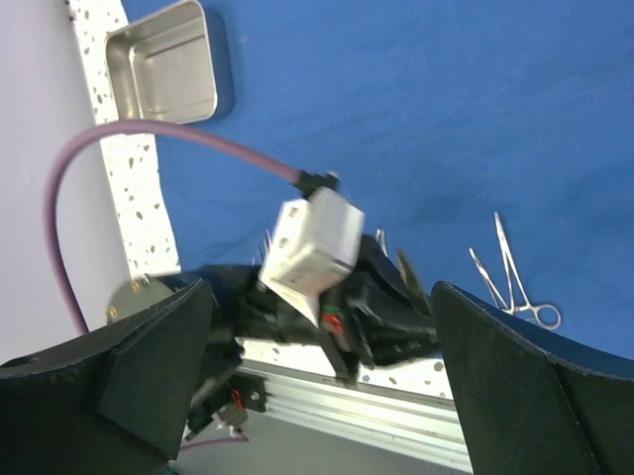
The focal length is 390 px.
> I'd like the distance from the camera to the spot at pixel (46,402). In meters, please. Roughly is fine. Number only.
0.06
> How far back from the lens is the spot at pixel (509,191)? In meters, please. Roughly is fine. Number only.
0.42
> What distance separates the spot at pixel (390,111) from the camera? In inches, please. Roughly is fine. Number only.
18
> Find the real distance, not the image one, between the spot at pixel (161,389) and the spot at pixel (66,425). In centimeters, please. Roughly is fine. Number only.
4
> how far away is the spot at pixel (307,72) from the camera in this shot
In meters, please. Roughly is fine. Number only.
0.50
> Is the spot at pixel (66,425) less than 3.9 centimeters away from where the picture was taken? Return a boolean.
False
